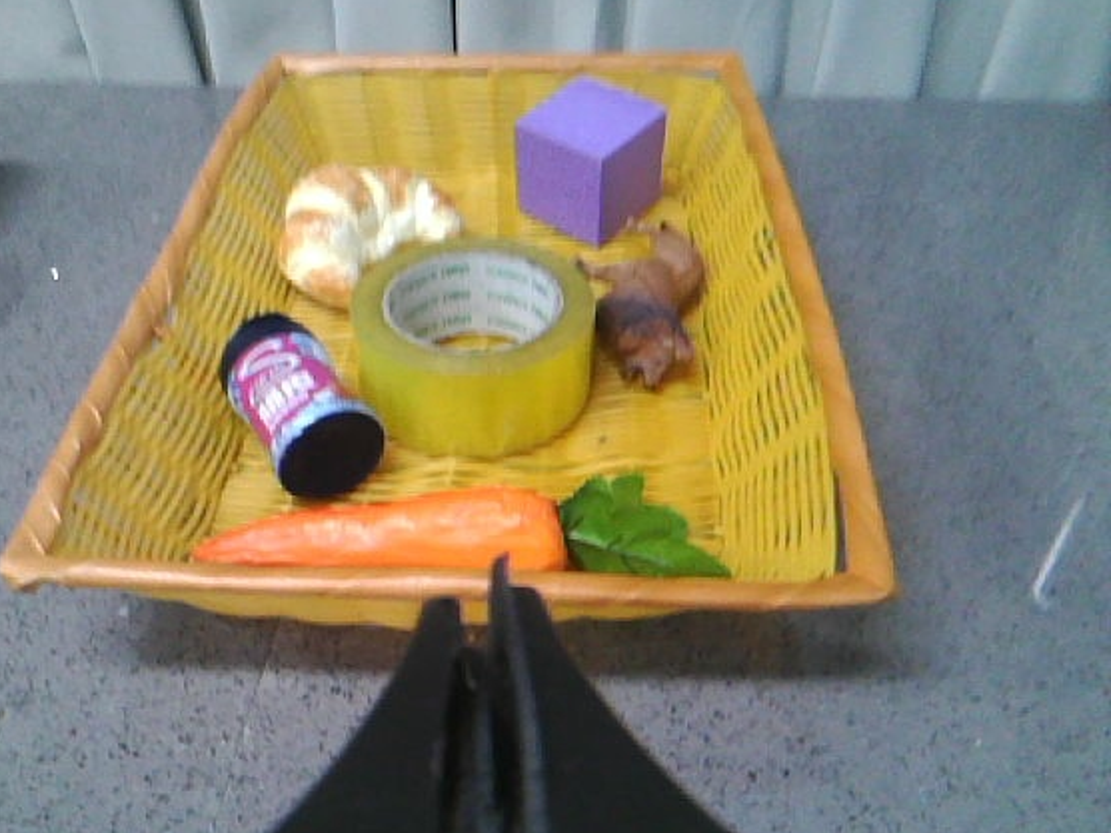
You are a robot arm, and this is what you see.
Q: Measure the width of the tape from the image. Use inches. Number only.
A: 3.9
